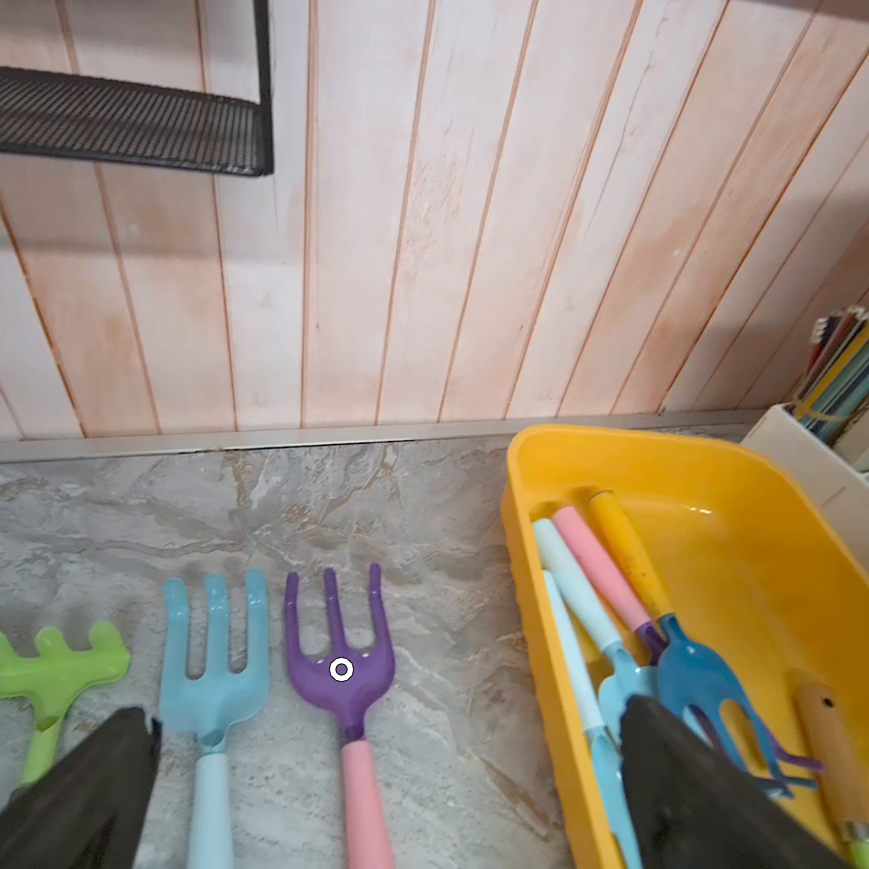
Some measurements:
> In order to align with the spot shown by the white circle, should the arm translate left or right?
left
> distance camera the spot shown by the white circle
30.8 centimeters
